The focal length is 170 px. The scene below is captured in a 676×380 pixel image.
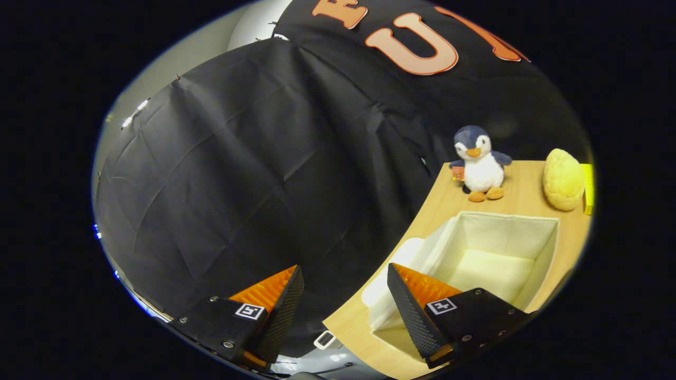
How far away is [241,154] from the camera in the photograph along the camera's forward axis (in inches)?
23.61

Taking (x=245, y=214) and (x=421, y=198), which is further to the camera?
(x=421, y=198)

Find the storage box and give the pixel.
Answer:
[497, 253]

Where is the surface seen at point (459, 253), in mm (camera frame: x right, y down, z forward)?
(232, 129, 269)

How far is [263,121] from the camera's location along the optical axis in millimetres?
626

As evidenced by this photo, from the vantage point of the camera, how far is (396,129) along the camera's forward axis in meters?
0.749

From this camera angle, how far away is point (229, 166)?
0.583m

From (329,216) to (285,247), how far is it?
249 mm

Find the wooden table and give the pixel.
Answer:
(507,203)

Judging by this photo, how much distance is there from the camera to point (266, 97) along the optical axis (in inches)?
24.23

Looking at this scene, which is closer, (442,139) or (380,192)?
(442,139)

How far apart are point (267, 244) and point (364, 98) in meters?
0.875

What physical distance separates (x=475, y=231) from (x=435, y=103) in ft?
1.949

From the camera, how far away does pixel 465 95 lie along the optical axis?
15.15 inches

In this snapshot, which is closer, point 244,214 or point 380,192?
point 244,214

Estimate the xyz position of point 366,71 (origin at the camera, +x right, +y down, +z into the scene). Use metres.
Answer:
(0.108, -0.660, 0.586)

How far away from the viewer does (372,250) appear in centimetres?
86.5

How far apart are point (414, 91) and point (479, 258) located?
2.341 feet

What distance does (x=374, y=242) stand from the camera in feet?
2.856
